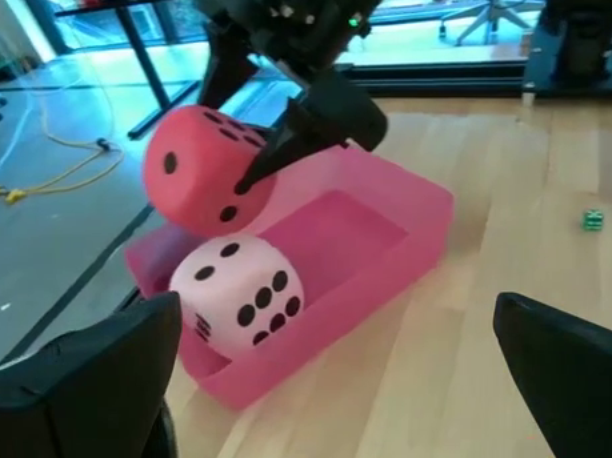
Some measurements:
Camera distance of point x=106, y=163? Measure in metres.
about 2.581 m
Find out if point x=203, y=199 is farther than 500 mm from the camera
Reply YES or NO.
NO
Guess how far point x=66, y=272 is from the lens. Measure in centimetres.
about 190.6 cm
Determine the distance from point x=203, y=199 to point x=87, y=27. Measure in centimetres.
about 427.8 cm
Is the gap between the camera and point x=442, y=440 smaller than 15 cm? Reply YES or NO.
NO
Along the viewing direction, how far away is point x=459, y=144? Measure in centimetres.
about 53.7 cm
